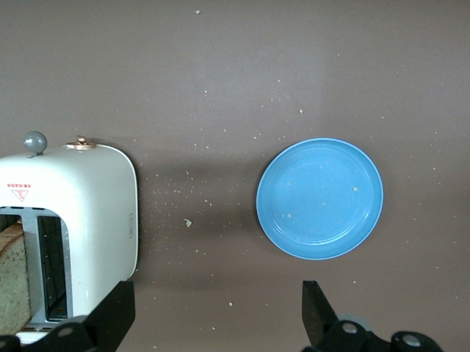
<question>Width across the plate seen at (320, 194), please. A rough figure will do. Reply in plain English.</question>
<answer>The plate seen at (320, 194): about 200 mm.</answer>
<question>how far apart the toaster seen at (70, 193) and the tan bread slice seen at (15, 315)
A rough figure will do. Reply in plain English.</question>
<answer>Best guess: 144 mm.</answer>
